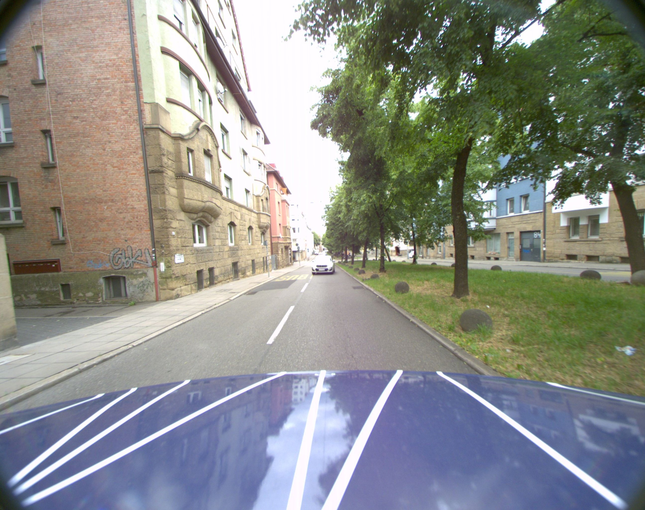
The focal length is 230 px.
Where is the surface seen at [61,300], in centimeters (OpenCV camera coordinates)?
(-1100, 180, 950)

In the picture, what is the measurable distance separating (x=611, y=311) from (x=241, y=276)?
17.3 m

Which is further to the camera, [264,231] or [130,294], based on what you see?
[264,231]

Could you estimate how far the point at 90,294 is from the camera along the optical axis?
940 cm

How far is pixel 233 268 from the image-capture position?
16.6 m

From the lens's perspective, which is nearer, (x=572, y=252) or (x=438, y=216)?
(x=438, y=216)

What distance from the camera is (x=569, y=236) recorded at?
1723cm

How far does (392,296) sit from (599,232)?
18.0 m

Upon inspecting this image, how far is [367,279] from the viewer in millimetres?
12838

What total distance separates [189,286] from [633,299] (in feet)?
46.9

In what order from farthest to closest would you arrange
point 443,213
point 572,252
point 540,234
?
point 540,234 > point 572,252 > point 443,213

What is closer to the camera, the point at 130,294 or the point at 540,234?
the point at 130,294

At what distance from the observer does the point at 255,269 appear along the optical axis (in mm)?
20699

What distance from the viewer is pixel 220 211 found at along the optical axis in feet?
43.3

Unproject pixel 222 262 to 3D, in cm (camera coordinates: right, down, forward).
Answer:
(-626, 30, 1407)

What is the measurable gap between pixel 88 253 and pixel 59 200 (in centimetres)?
243

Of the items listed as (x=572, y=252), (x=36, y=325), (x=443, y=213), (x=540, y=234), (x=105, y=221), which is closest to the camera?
(x=36, y=325)

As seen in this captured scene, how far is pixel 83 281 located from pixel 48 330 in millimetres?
4073

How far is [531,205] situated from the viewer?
20.1 meters

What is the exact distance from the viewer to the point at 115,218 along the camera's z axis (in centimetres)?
926

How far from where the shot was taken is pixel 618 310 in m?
3.94

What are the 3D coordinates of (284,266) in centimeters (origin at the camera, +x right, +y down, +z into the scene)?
(-607, 143, 3506)

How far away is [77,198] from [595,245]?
29.3 meters
